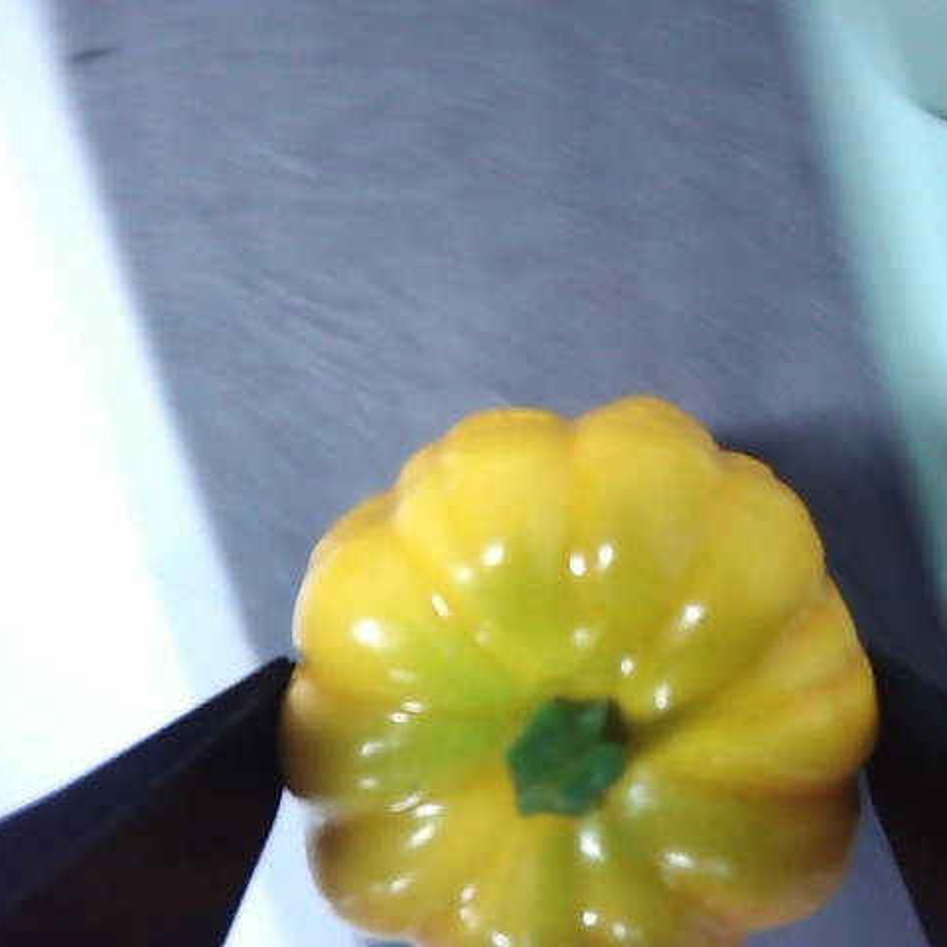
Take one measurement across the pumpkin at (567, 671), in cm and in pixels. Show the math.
True size ≈ 6.5 cm
Opposite edges: (296, 671), (871, 671)
Size in the image = 871 − 296 = 575 px
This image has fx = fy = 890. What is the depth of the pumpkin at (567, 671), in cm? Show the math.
Depth = focal length × true size / size in the image = 890 × 6.5 / 575 = 10.1 cm
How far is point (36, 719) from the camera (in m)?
0.20
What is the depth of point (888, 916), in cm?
20.2
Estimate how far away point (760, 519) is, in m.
0.10
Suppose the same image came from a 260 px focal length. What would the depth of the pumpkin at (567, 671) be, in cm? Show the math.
Depth = focal length × true size / size in the image = 260 × 6.5 / 575 = 2.9 cm
